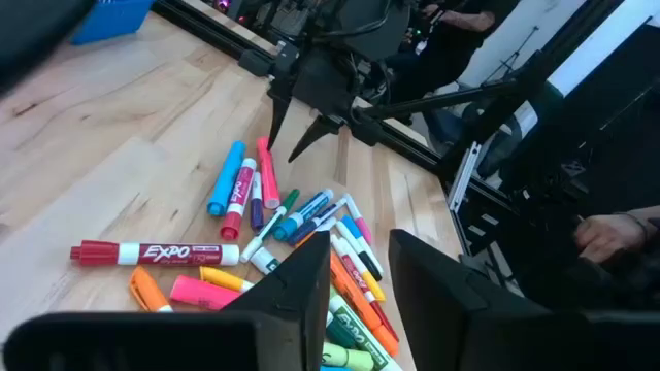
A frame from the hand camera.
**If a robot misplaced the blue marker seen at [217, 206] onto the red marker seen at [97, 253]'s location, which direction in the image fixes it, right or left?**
right

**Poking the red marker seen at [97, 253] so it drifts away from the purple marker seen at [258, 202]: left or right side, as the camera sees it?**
right

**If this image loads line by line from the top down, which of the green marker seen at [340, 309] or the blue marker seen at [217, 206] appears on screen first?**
the blue marker

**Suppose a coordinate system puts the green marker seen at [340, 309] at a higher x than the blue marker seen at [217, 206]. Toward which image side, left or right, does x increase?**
right

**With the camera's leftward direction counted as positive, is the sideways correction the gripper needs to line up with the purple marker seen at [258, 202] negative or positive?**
positive

